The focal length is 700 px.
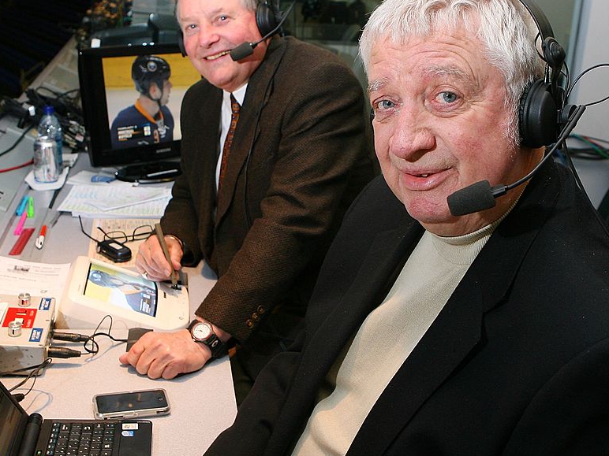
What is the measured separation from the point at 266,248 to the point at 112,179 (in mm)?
935

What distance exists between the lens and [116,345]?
1.44 m

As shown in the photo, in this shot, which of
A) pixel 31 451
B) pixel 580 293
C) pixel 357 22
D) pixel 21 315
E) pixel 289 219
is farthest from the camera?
pixel 357 22

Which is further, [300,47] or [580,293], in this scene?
[300,47]

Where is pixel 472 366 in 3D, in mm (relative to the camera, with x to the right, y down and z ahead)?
(220, 182, 923)

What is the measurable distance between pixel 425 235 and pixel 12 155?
1816mm

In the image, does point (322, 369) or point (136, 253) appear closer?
point (322, 369)

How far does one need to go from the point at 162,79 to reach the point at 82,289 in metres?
1.05

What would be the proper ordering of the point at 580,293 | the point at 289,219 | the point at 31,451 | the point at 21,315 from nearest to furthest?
the point at 580,293
the point at 31,451
the point at 21,315
the point at 289,219

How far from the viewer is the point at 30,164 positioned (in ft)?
7.98

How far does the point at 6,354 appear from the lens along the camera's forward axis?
1.29m

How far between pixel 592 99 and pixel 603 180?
37 cm

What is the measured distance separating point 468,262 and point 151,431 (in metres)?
0.60

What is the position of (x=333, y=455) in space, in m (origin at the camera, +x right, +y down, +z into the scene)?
(0.04, 0.35, 1.08)

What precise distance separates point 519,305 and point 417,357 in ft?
0.52

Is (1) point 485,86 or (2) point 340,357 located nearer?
(1) point 485,86

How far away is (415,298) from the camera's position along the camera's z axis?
41.9 inches

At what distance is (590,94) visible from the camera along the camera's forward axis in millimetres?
3056

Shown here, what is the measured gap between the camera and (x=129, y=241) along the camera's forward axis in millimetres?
1897

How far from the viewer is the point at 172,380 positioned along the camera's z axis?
135 centimetres

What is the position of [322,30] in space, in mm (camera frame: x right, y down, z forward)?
(87, -970, 3421)

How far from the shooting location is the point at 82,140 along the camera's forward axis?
259 cm

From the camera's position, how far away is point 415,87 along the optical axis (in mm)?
933
